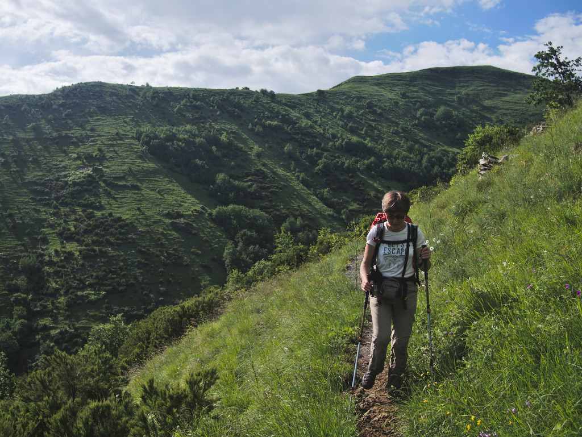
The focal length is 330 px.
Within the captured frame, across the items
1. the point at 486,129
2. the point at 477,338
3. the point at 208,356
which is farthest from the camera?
the point at 486,129

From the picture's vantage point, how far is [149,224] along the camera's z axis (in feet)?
245

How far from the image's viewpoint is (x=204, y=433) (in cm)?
321

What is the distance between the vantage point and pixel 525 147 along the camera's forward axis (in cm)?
799

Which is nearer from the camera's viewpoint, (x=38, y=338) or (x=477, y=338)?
(x=477, y=338)

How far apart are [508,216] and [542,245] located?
1.94 m

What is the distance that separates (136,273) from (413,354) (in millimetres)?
68346

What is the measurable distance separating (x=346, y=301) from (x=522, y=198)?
3.23m

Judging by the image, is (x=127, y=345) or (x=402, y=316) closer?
(x=402, y=316)

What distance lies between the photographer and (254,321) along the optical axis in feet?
23.8

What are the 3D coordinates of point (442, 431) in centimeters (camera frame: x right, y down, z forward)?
(104, 146, 228)

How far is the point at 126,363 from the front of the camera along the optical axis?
32.6 ft

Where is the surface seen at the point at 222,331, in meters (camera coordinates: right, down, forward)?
(-1.58, 2.60, 7.66)

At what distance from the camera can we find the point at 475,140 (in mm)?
32562

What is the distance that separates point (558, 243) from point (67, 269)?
73879mm

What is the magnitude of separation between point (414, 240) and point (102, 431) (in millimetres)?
3635

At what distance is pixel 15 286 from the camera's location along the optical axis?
2217 inches

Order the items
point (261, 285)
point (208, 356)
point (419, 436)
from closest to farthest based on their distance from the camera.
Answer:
point (419, 436), point (208, 356), point (261, 285)

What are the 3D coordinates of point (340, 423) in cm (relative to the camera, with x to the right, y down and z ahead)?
(39, 161, 261)

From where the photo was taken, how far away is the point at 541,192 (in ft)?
16.2

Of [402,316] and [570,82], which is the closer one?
[402,316]

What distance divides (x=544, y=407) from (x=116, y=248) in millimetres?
75412

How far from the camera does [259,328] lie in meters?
6.71
